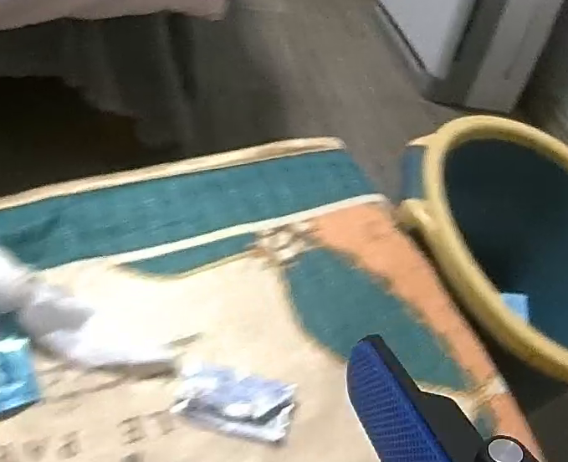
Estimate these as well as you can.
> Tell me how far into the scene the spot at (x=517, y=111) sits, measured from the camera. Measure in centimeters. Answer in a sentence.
The camera sees the spot at (x=517, y=111) at a depth of 102.5cm.
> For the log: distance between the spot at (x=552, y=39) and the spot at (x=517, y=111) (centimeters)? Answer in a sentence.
In the real scene, the spot at (x=552, y=39) and the spot at (x=517, y=111) are separated by 17.8cm, point to point.
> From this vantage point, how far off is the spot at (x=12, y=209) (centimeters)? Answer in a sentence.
From the lens, the spot at (x=12, y=209) is about 29.8cm away.
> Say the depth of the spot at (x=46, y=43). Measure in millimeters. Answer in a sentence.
In this image, the depth of the spot at (x=46, y=43) is roughly 478mm.
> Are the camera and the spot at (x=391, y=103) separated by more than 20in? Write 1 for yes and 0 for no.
1
